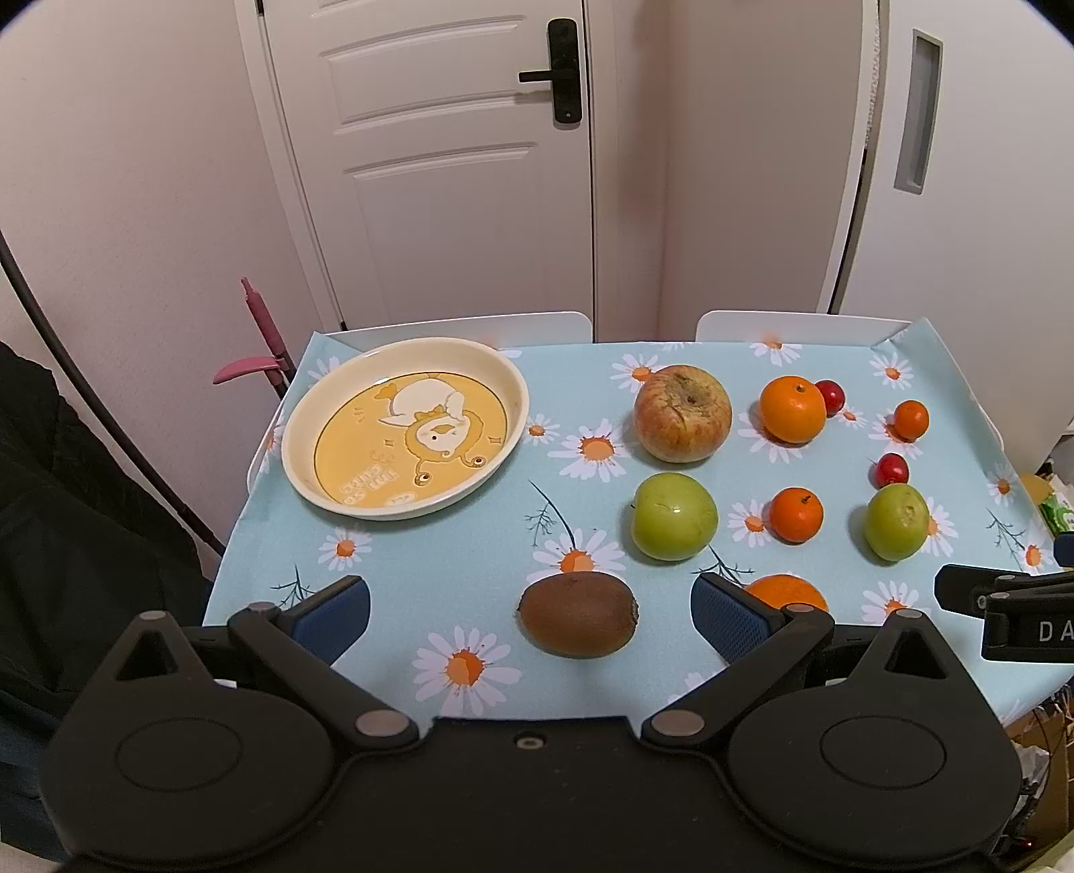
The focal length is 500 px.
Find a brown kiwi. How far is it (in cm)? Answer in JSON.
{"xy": [578, 615], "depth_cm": 25.9}
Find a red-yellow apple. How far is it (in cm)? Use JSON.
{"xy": [682, 412], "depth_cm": 32.8}
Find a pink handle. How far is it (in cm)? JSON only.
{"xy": [263, 320], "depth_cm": 54.2}
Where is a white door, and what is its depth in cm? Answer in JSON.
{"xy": [457, 167], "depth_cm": 108.1}
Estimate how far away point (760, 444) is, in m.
0.377
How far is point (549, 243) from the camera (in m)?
1.247
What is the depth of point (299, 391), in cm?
40.6
